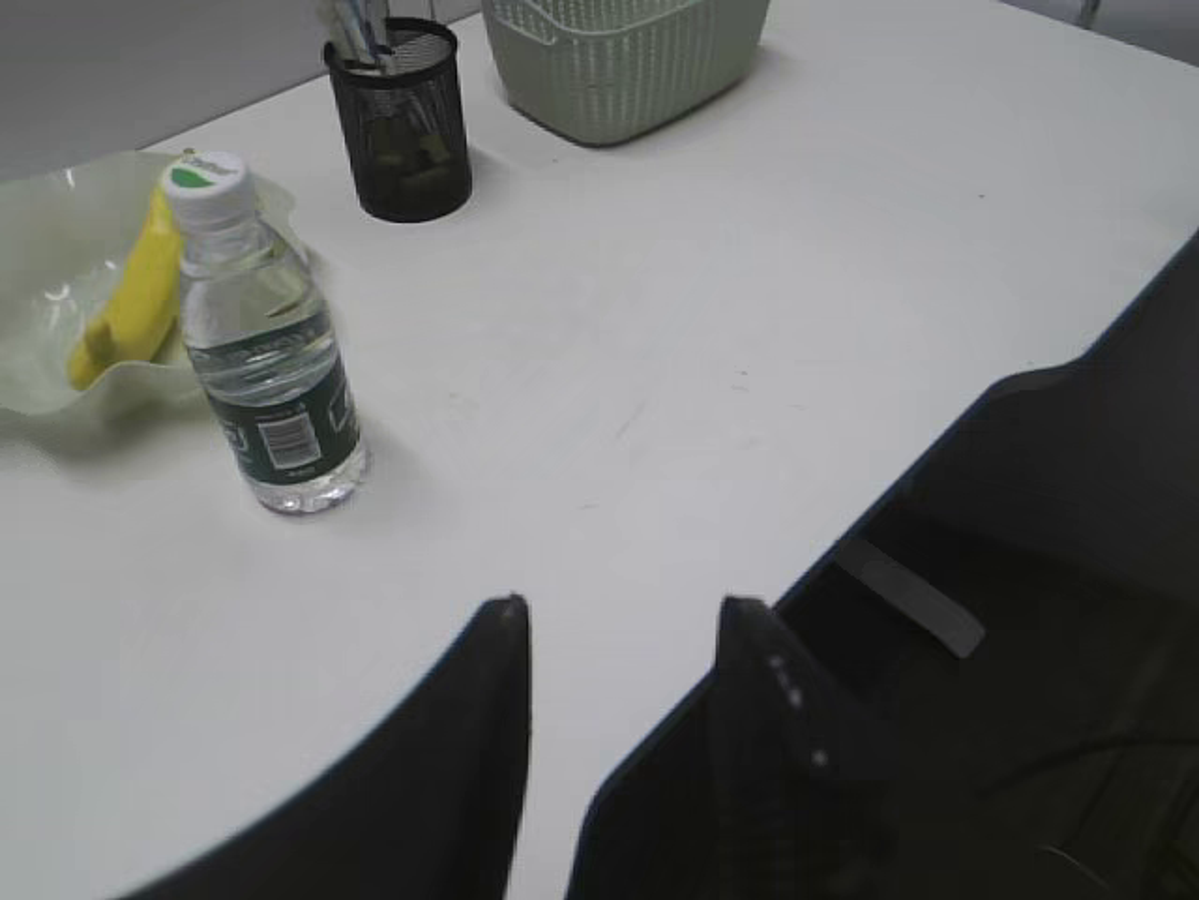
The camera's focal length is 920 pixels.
Measure how far the bottle at column 255, row 327 and the basket at column 602, row 70 are from each other. In centimetres, please. Roughly is fine. Write numbers in words. Answer: thirty-five centimetres
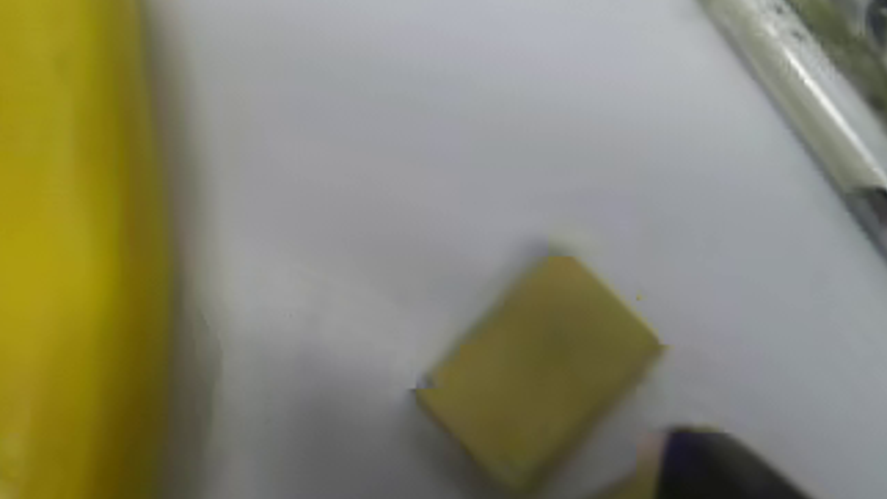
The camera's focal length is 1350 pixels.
Measure how far the yellow eraser at column 555, row 351 and the yellow banana at column 48, row 274 are from each other. In centimetres, please. Roughly is fine. Write numbers in words. Answer: eight centimetres
